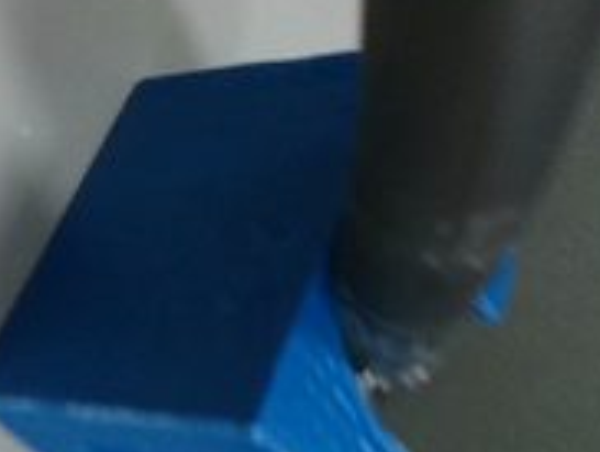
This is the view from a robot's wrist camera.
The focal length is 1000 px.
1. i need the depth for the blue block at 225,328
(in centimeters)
9.8
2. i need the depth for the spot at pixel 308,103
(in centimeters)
11.4
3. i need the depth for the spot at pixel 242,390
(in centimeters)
9.2
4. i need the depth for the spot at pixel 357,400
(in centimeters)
10.3
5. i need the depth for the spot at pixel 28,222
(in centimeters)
11.6
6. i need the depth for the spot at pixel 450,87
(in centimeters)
6.3
